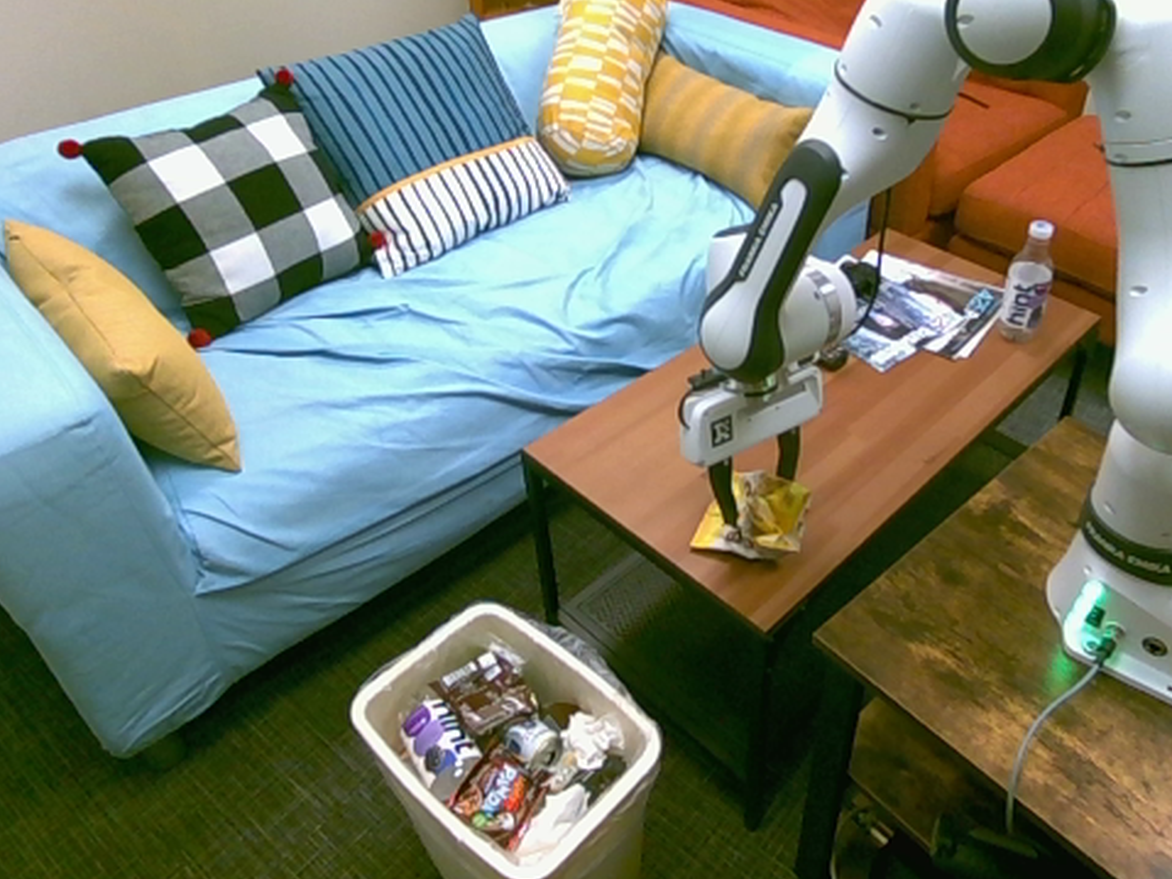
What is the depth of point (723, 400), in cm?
107.4
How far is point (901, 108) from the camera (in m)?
0.825
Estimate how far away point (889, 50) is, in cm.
80.4
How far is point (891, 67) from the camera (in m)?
0.809
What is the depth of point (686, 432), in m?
1.075
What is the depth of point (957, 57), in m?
0.809
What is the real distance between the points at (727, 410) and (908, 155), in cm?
36.4
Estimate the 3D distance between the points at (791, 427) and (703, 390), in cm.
14.4
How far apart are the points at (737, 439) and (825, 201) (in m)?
0.347
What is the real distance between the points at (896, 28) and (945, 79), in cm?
6.1
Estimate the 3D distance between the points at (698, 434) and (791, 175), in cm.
32.9
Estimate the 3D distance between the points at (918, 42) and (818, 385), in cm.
47.8
